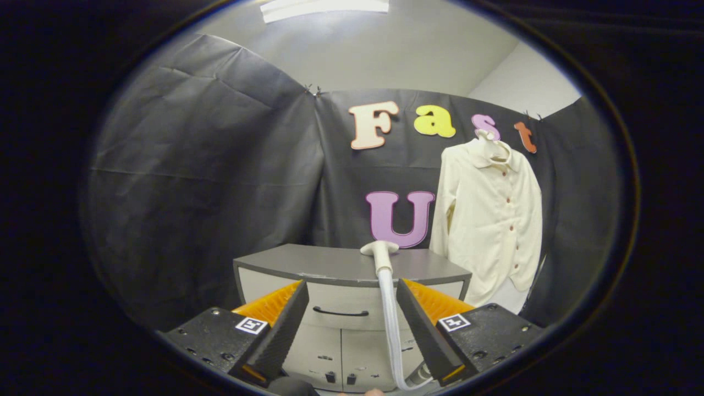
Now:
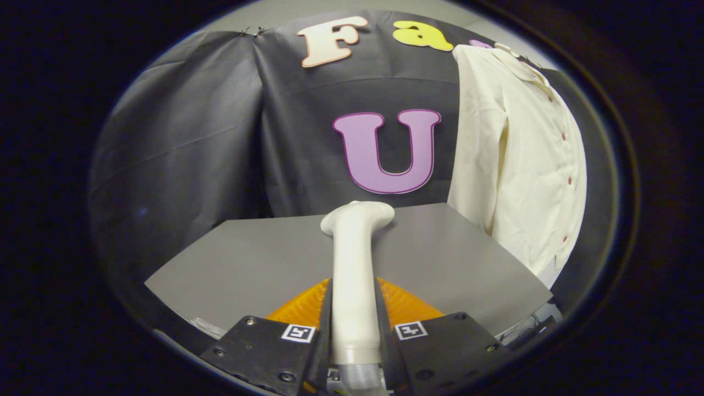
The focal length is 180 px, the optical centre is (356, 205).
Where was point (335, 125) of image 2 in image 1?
[367, 198]
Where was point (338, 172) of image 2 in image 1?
[362, 230]
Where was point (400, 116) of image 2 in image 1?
[409, 196]
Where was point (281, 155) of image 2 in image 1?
[328, 211]
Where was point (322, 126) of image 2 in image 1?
[357, 197]
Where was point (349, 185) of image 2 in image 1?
[369, 238]
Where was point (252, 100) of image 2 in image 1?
[317, 167]
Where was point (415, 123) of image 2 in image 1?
[418, 201]
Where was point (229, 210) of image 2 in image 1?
[290, 237]
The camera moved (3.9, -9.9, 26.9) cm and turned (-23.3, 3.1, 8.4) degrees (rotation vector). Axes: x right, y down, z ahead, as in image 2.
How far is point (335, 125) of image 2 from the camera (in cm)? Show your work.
Match in image 1: (367, 198)
Lens distortion: too large to triangulate
Depth ≈ 50.7 cm
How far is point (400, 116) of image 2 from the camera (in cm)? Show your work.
Match in image 1: (409, 196)
Lens distortion: too large to triangulate
Depth ≈ 46.8 cm
